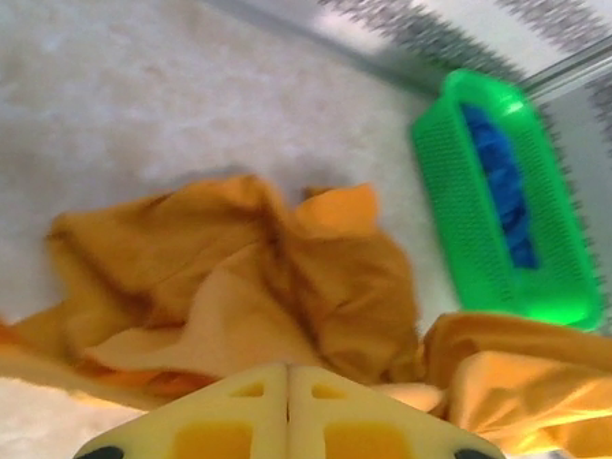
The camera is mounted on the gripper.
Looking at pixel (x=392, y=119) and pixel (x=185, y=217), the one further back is pixel (x=392, y=119).
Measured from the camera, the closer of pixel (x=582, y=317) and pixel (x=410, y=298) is pixel (x=410, y=298).
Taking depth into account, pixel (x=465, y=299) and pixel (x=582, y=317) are 7.7 inches apart.
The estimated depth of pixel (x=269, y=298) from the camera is 20.1 inches.
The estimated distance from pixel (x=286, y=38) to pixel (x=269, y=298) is 13.2 inches.
